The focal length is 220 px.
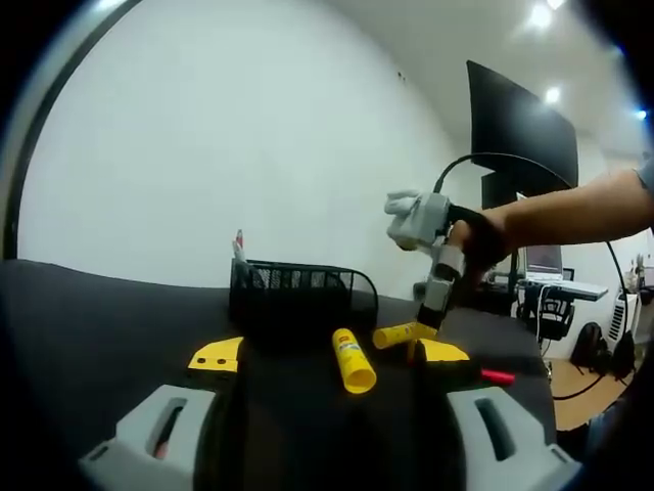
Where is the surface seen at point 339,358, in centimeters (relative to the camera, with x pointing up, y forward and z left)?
(-11.9, 20.5, -1.0)

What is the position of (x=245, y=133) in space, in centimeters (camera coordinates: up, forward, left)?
(33.8, 56.0, 25.8)

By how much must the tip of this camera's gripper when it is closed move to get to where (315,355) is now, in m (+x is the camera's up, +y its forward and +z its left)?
(-0.084, 0.115, 0.016)

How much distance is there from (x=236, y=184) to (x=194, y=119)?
0.24 meters

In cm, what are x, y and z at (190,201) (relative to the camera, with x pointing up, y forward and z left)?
(11.4, 47.1, 36.5)

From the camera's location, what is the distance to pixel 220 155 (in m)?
0.52

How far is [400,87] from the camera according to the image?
123.6 cm

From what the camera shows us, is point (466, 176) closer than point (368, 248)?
No

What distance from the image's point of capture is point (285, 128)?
0.66m

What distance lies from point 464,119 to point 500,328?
243.7 centimetres

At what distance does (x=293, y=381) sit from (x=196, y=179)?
53.4cm

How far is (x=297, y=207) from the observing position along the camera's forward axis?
0.72 metres

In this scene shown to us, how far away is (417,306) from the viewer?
597 mm

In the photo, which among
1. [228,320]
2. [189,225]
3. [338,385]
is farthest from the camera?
[189,225]

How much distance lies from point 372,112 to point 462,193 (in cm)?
175.1

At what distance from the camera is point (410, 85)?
1370 mm

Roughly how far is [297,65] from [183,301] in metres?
0.92

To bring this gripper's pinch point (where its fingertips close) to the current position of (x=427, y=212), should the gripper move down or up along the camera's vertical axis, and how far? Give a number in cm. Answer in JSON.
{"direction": "up", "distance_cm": 8.6}

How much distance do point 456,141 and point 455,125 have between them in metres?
0.32

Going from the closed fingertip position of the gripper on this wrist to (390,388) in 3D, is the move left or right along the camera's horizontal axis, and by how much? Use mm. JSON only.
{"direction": "right", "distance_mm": 62}

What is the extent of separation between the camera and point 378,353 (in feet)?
0.85

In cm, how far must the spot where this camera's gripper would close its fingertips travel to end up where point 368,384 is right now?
9.6

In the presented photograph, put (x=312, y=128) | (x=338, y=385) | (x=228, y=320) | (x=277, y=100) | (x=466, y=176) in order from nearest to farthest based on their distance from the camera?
(x=338, y=385) → (x=228, y=320) → (x=277, y=100) → (x=312, y=128) → (x=466, y=176)

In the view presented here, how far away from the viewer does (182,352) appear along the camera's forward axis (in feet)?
0.56

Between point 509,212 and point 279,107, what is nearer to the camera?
point 509,212

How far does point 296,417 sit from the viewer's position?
0.398 ft

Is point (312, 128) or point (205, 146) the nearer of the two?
point (205, 146)
